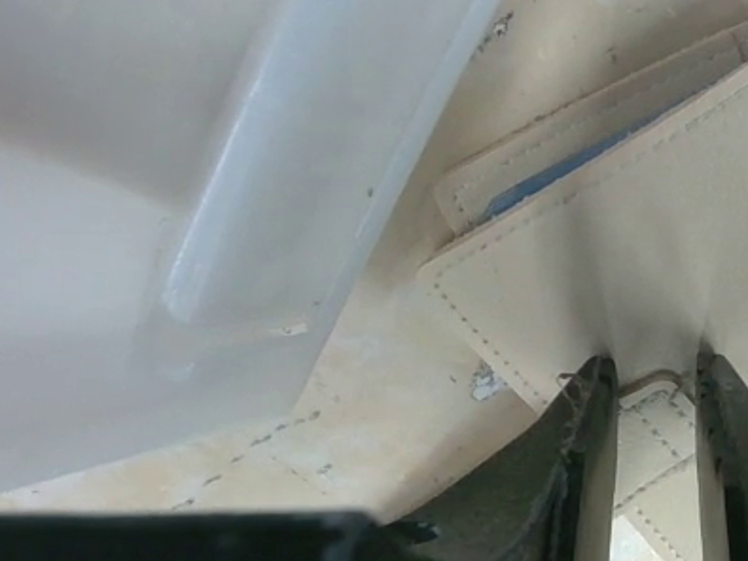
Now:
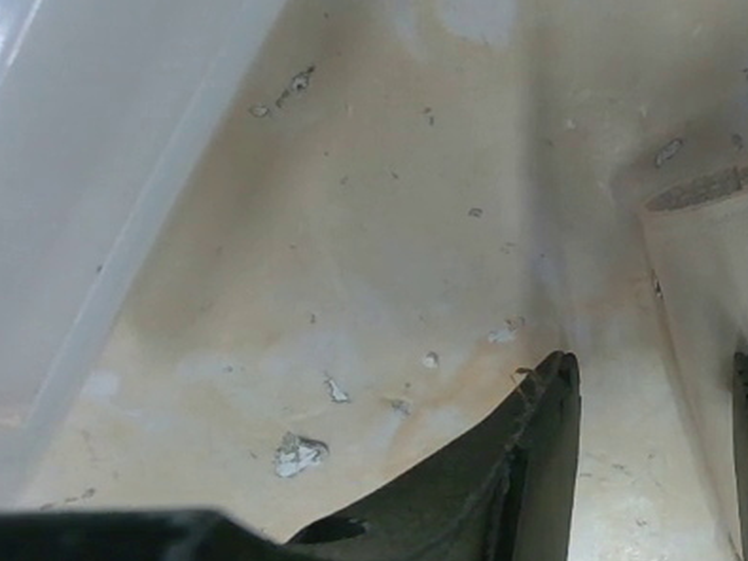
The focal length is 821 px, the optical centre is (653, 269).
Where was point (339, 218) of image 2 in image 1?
[532, 155]
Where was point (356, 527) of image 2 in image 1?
on the gripper
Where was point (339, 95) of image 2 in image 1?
[534, 39]
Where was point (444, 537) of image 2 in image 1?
on the gripper
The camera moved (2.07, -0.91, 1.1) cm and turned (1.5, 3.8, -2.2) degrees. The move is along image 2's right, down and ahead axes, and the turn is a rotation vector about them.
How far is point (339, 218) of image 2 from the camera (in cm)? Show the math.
In image 1: (532, 155)
Lens distortion: small
With the camera's turn undone = (532, 155) rotated by (-1.5, -3.8, 2.2) degrees = (480, 170)
Disparity in x = 480 - 339 = 141 px
Pixels from centre = 480 - 653 = -173 px
Depth = (focal length * move right - pixels from centre * move ahead) / disparity = (821 * 2.07 - (-173) * 1.1) / 141 = (1699.47 - (-190.3)) / 141 = 1889.77 / 141 = 13.4 cm
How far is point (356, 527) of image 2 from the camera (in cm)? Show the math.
In image 1: it moves with the camera, so can't triangulate
Estimated depth ~ 7.2 cm
